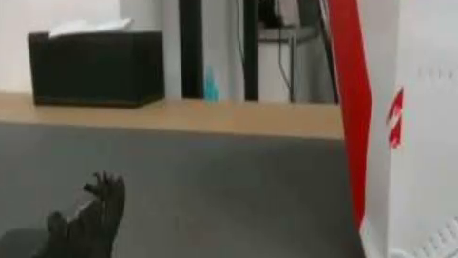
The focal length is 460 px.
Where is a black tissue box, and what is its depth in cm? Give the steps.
Location: (106, 68)
Endpoints: (31, 69), (162, 69)
Apparent size = 162 - 31 = 131 px
Physical size ≈ 22.4 cm
Depth = focal length · physical size / apparent size = 460 · 22.4 / 131 = 78.7 cm
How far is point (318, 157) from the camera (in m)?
0.529
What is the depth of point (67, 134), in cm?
61.0
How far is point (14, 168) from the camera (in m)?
0.485
